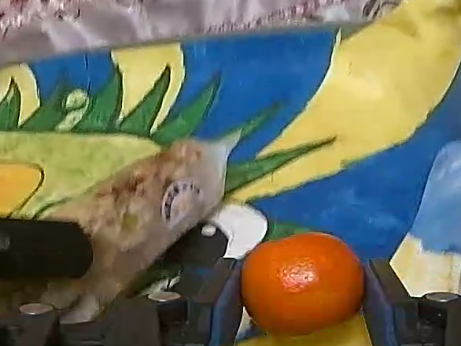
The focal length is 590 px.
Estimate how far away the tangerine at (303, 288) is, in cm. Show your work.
True size ≈ 2.2 cm
Opposite edges: (291, 235), (313, 331)
Size in pixels = √((313 - 291)² + (331 - 235)²) = 98 px
Depth = focal length · true size / size in pixels = 590 · 2.2 / 98 = 13.2 cm
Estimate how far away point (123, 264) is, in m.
0.19
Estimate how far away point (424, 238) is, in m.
0.20
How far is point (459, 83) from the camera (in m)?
0.26
